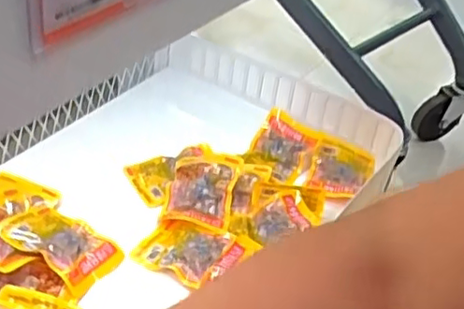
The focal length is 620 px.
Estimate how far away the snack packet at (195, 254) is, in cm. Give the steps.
Edges: (131, 257), (259, 246)
Real size ~ 14.2 cm
Size in pixels = sqrt((259 - 131)**2 + (257 - 246)**2) = 128 px
Distance = focal length * real size / size in pixels = 620 * 14.2 / 128 = 68.8 cm
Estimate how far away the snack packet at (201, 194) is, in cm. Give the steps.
Edges: (209, 149), (191, 223)
Real size ~ 9.2 cm
Size in pixels = sqrt((209 - 191)**2 + (223 - 149)**2) = 76 px
Distance = focal length * real size / size in pixels = 620 * 9.2 / 76 = 75.1 cm
